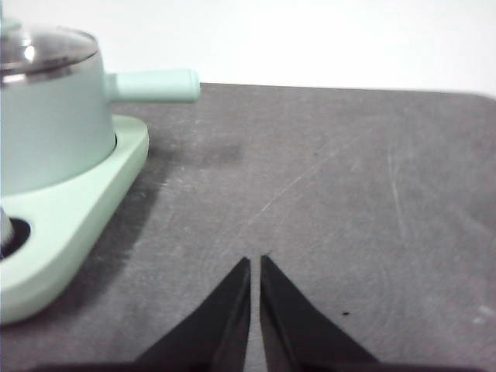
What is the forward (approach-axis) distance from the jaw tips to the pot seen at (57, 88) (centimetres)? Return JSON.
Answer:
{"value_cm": 15.9}
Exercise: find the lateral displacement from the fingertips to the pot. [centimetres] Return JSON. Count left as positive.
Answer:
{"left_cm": 14.3}
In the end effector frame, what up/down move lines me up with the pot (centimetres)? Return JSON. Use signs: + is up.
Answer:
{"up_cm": 4.5}
